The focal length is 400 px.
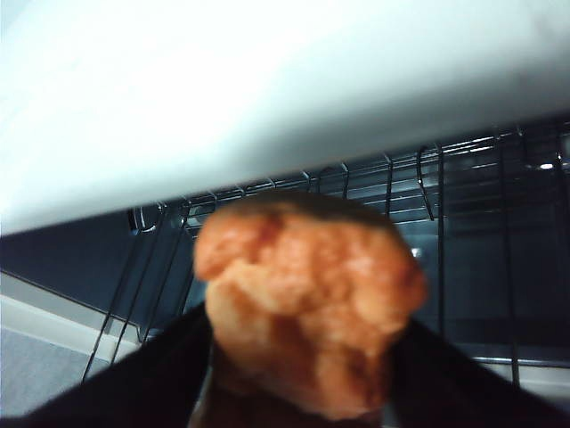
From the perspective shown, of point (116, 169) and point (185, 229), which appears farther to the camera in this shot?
point (185, 229)

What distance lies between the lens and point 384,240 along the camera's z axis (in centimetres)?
8.5

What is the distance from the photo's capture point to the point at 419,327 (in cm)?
9.8

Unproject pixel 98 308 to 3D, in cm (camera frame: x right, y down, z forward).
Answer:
(-12.6, 6.2, 26.2)

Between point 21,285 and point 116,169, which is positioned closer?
point 116,169

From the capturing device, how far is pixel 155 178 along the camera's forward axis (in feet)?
0.222

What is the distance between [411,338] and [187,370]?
2.11 inches

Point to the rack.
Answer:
(445, 196)

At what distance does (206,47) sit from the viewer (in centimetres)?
6.6

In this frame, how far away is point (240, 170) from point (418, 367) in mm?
58

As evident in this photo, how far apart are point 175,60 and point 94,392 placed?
0.202ft

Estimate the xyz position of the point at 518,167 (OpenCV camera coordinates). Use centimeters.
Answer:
(13.0, -2.6, 23.1)

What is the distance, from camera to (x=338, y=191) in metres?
0.257

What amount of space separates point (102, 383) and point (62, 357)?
1.271 feet

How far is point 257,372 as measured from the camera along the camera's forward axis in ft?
0.279

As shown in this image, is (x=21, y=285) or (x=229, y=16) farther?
(x=21, y=285)

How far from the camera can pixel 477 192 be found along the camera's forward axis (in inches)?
9.25

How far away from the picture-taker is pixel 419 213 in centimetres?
23.8

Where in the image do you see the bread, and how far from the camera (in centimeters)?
(308, 299), 8.3 centimeters
